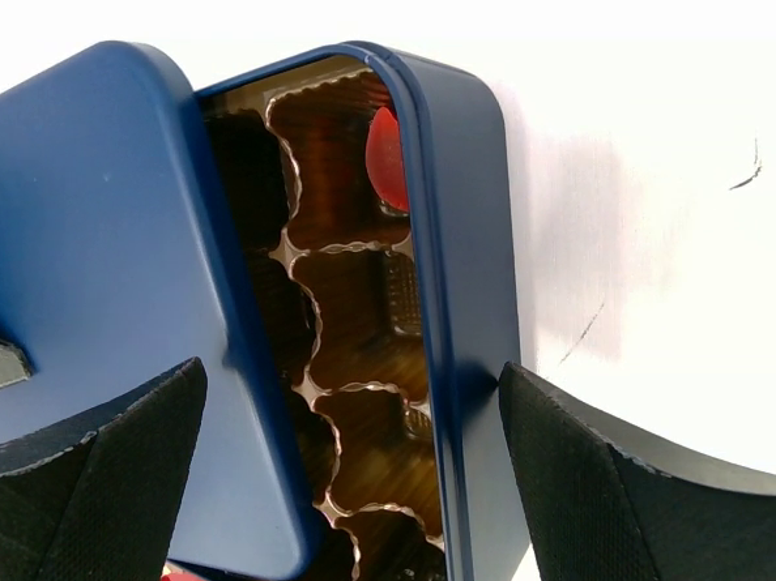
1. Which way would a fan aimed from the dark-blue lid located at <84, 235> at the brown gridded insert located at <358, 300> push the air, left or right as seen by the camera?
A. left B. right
B
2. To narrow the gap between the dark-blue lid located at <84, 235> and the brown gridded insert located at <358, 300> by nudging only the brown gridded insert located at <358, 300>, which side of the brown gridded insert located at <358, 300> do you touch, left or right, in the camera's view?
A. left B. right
B
